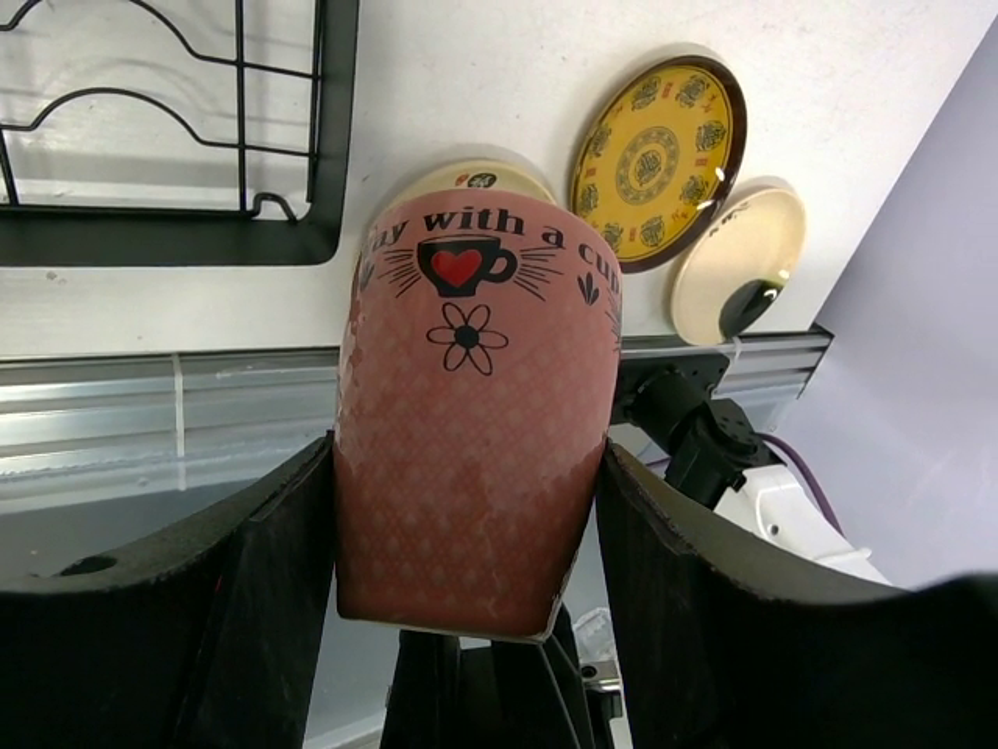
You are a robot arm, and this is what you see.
Would a person carrying the mug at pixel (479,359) over to the yellow plate at pixel (660,156) have to move it toward the right or the left side of the photo?
1. right
2. left
1.
Against the mug as a reference, what is the depth of the yellow plate at pixel (660,156) relative to the camera? Select farther or closer.
1. closer
2. farther
2.
Is the yellow plate at pixel (660,156) down or up from the mug as it appears in the image?
1. down
2. up
2.
